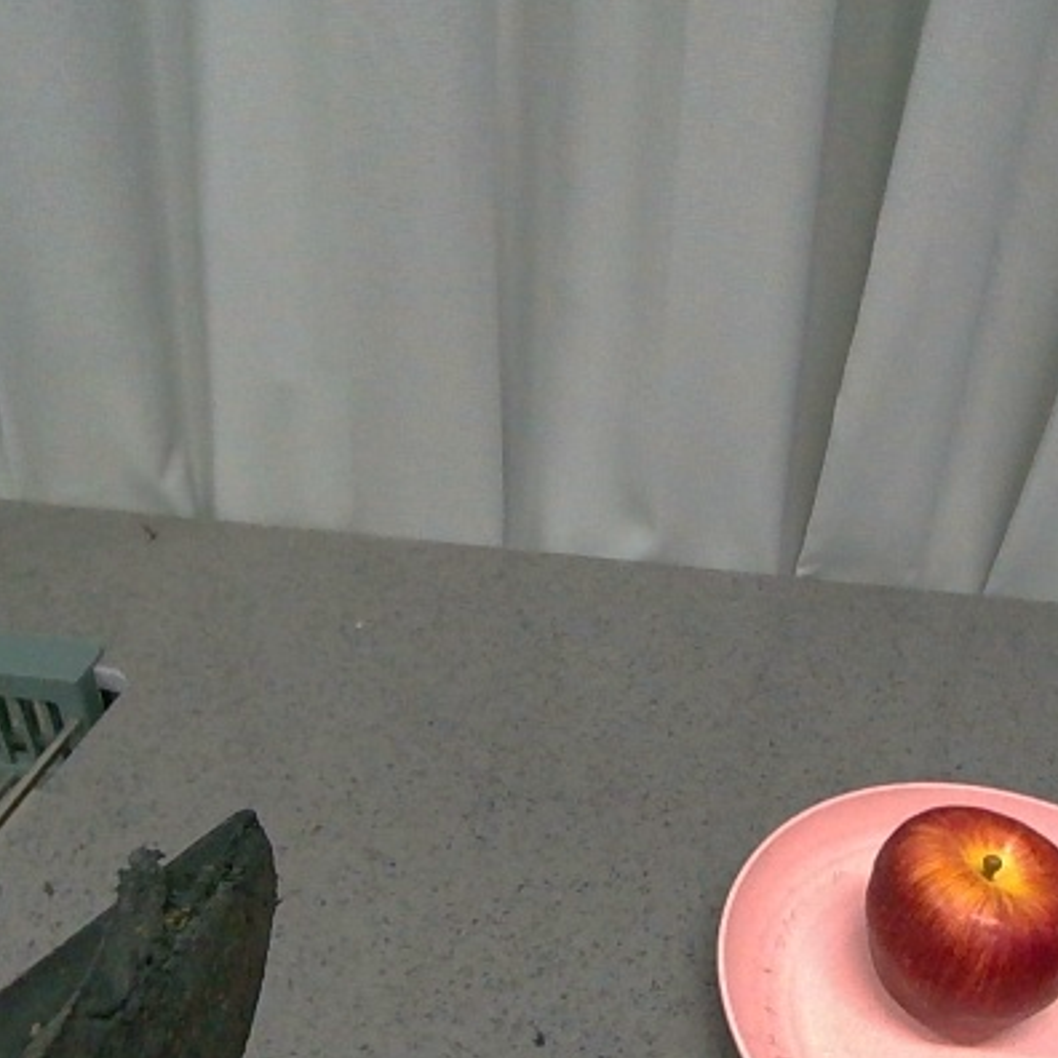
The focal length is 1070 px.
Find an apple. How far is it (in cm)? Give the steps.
Location: (973, 901)
Edge pixels: (893, 997), (1049, 840)
Size in pixels = √((1049 - 893)² + (997 - 840)²) = 221 px
True size ≈ 8.3 cm
Distance from the camera = focal length × true size / size in pixels = 1070 × 8.3 / 221 = 40.2 cm
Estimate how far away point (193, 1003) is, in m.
0.08
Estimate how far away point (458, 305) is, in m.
0.65
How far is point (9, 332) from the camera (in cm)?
68.1
